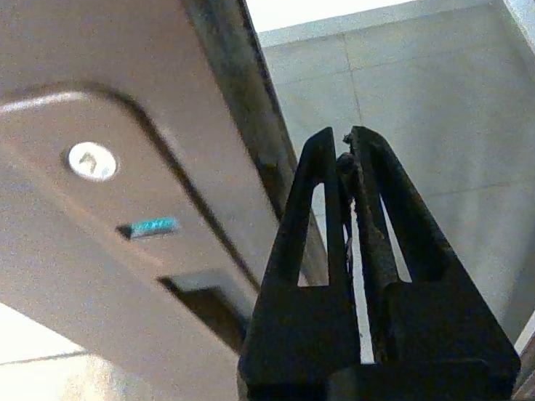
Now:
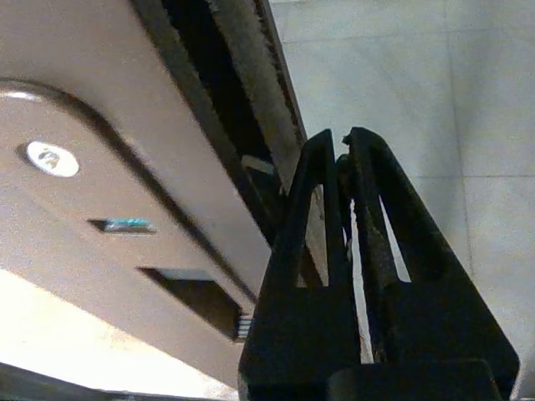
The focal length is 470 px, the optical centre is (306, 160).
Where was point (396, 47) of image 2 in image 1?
[305, 91]
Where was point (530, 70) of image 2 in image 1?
[428, 96]
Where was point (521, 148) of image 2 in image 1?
[429, 169]
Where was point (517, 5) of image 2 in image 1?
[409, 39]
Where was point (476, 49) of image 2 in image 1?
[378, 83]
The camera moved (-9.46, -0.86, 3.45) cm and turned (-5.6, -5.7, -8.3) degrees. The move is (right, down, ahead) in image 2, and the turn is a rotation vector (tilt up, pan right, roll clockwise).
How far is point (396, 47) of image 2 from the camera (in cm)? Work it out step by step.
Same point in image 1: (305, 91)
Lens distortion: small
Without the rotation = (305, 91) rotated by (5.6, 5.7, 8.3) degrees = (366, 47)
Parallax in x = 366 − 396 = -30 px
Pixels from centre = 366 − 306 = 60 px
Depth = (focal length × move right − pixels from centre × move ahead) / parallax = (470 × (-9.46) − 60 × 3.45) / (-30) = (-4446.2 − 207) / (-30) = -4653.2 / (-30) = 155.1 cm
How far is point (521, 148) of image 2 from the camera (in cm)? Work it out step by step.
Same point in image 1: (429, 169)
Lens distortion: small
Without the rotation = (429, 169) rotated by (5.6, 5.7, 8.3) degrees = (481, 144)
Parallax in x = 481 − 521 = -40 px
Pixels from centre = 481 − 306 = 175 px
Depth = (focal length × move right − pixels from centre × move ahead) / parallax = (470 × (-9.46) − 175 × 3.45) / (-40) = (-4446.2 − 603.75) / (-40) = -5049.95 / (-40) = 126.2 cm
